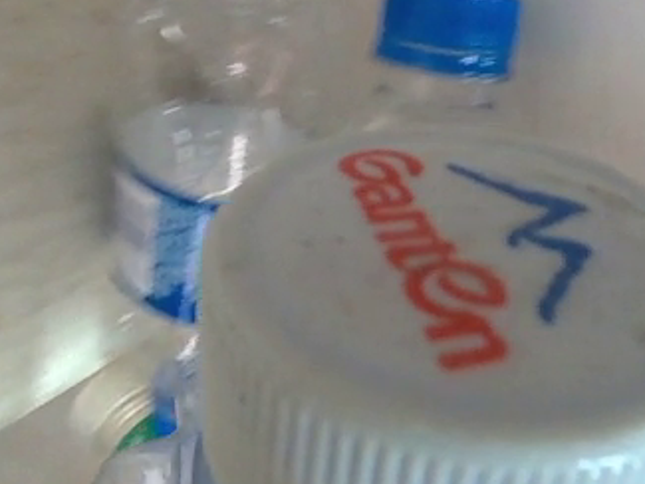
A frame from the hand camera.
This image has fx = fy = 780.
Which is closer to the camera if you compare the spot at pixel (360, 155) and the spot at pixel (78, 338)?
spot at pixel (360, 155)

Which has the lower depth value, the spot at pixel (306, 241) or the spot at pixel (237, 147)?
spot at pixel (306, 241)

distance camera the spot at pixel (28, 80)
Measure in cm. Leave out the unit.
21.6

Guess how far the spot at pixel (459, 14) is from the lens. Measure in cm. Leave out the unit.
15.9

Where along the depth axis is the spot at pixel (326, 276), counting from the camera? Measure in cm. Leave out the unit.
6.3

